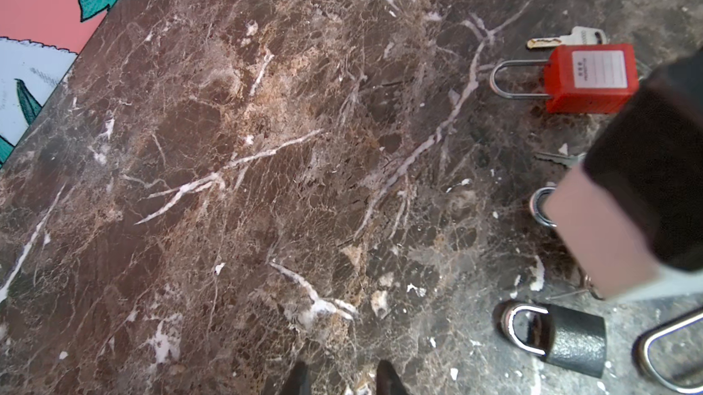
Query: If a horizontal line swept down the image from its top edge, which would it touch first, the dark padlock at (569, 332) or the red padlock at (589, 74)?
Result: the red padlock
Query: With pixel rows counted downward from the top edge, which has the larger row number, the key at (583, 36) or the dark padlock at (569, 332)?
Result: the dark padlock
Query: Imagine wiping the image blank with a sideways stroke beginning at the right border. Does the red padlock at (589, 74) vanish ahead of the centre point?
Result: yes
